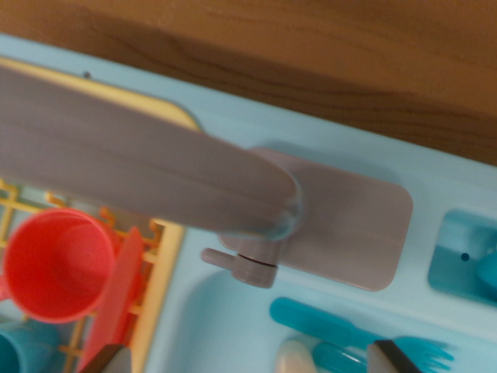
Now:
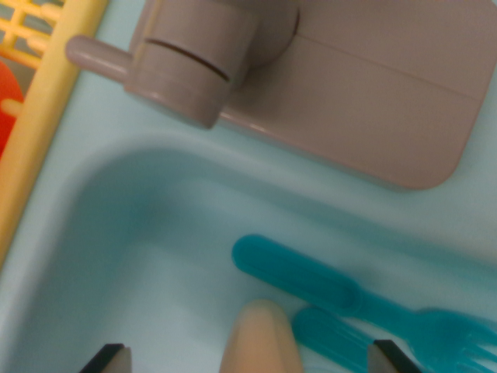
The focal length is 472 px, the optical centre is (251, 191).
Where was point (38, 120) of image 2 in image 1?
[165, 265]
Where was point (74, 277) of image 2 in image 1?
[181, 343]
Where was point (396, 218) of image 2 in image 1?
[366, 301]
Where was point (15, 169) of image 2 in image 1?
[155, 293]
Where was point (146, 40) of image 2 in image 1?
[239, 254]
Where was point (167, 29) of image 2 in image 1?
[249, 252]
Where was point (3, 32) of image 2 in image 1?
hidden
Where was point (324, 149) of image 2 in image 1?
[322, 274]
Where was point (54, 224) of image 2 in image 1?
[176, 319]
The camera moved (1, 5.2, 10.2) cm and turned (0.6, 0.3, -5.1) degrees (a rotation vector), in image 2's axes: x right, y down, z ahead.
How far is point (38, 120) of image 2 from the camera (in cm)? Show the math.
In image 1: (165, 265)
Lens distortion: small
Corrected for the turn = (165, 265) rotated by (-0.6, -0.3, 5.1) degrees = (156, 262)
Shift in y = 262 - 120 = 142 px
Pixels from centre = 262 - 191 = 71 px
Depth = (focal length · move down - pixels from centre · move ahead) / shift = (472 · 5.2 - 71 · 10.2) / 142 = (2454.4 - 724.2) / 142 = 1730.2 / 142 = 12.2 cm
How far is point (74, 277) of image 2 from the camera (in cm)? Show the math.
In image 1: (181, 343)
Lens distortion: small
Corrected for the turn = (181, 343) rotated by (-0.6, -0.3, 5.1) degrees = (165, 342)
Shift in x = 165 - 74 = 91 px
Pixels from centre = 165 - 251 = -86 px
Depth = (focal length · move right - pixels from centre · move ahead) / shift = (472 · 1 - (-86) · 10.2) / 91 = (472 - (-877.2)) / 91 = 1349.2 / 91 = 14.8 cm
